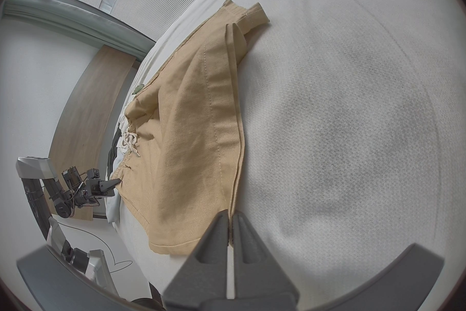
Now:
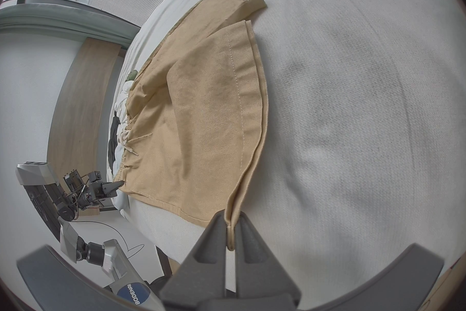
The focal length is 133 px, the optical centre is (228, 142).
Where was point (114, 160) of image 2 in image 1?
[111, 171]
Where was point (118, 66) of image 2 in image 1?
[131, 77]
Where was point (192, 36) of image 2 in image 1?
[191, 56]
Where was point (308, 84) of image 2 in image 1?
[317, 126]
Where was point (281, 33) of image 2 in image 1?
[285, 55]
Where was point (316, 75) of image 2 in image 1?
[329, 113]
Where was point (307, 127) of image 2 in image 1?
[309, 188]
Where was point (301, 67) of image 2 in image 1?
[308, 100]
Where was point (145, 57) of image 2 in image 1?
[152, 72]
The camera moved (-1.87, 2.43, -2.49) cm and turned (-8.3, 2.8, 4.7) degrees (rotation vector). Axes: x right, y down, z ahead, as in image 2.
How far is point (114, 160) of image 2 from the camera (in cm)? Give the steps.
Match in image 1: (111, 171)
Lens distortion: too large to triangulate
Depth ~ 47.6 cm
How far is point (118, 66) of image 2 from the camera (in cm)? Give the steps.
Match in image 1: (131, 77)
Lens distortion: too large to triangulate
Depth ~ 93.9 cm
